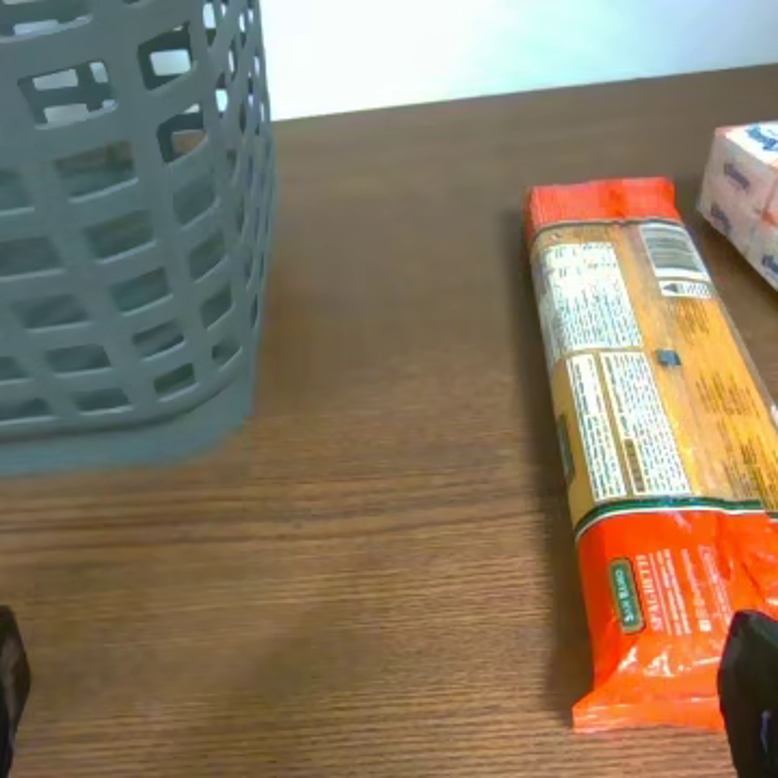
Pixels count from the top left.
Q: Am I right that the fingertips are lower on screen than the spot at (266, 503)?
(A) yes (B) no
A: A
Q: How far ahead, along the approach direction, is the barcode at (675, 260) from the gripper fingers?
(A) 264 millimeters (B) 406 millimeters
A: A
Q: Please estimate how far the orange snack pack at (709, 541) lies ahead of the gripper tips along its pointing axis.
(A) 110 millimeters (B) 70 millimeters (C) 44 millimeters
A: A
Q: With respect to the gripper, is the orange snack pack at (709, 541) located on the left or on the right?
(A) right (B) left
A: A
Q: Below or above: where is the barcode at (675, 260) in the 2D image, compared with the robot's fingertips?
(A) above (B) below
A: A
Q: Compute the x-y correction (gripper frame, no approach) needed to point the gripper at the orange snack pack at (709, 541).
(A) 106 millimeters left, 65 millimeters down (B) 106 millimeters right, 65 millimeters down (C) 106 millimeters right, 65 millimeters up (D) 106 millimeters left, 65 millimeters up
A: B
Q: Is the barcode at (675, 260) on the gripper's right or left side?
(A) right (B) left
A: A
